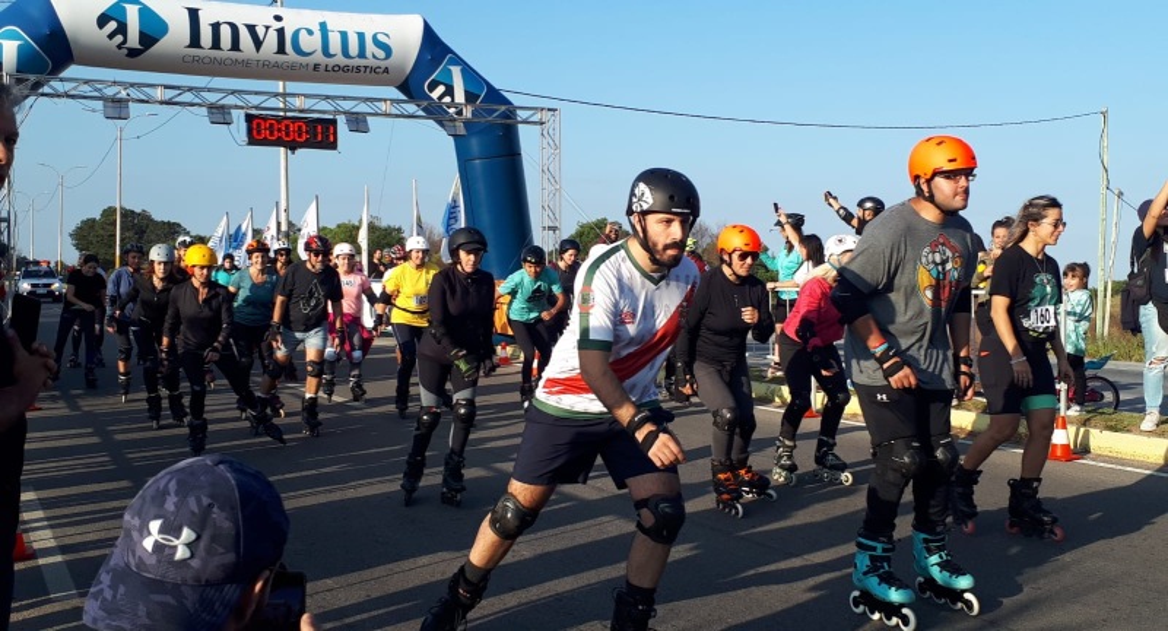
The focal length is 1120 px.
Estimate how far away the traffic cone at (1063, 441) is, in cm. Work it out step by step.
Edges: (1057, 415), (1073, 460)
True size ≈ 40.4 cm
Size in the image = √((1073 - 1057)² + (460 - 415)²) = 48 px
Distance from the camera = focal length × true size / size in the image = 1120 × 40.4 / 48 = 942.7 cm
